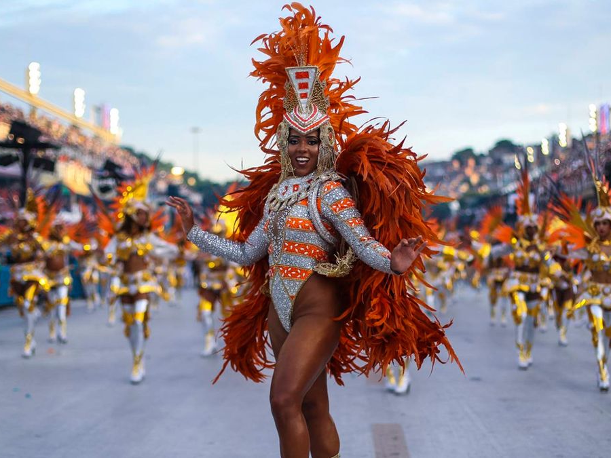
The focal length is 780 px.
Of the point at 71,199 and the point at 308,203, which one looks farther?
the point at 71,199

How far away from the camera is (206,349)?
12.3 metres

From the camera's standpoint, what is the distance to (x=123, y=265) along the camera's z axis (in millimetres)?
9799

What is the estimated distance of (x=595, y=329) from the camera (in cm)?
867

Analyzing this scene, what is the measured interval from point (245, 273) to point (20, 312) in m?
8.17

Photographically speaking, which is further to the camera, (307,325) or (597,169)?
(597,169)

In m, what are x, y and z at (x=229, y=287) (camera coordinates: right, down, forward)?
(-1.28, 0.98, 13.09)

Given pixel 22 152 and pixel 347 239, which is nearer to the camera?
pixel 347 239

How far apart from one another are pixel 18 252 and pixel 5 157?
7.40 metres

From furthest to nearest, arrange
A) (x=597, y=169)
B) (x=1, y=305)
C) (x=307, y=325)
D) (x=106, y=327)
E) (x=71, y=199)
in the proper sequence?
(x=71, y=199) → (x=1, y=305) → (x=106, y=327) → (x=597, y=169) → (x=307, y=325)

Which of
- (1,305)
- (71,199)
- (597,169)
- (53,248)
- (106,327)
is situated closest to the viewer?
(597,169)

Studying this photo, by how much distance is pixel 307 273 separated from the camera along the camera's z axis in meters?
4.35

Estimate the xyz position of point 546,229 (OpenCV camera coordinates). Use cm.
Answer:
(389, 1, 1240)

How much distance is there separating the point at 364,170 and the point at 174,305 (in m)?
20.8

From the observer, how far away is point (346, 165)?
15.3 ft

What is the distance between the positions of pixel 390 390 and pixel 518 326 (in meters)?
2.83

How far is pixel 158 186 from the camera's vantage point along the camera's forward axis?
6957 cm

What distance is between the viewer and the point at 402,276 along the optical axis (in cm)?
442

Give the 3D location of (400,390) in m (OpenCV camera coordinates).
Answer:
(1.06, 1.80, 8.64)

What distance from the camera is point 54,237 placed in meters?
14.6

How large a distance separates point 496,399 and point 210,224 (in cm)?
836

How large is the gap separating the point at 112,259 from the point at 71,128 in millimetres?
35883

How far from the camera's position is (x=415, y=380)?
973 centimetres
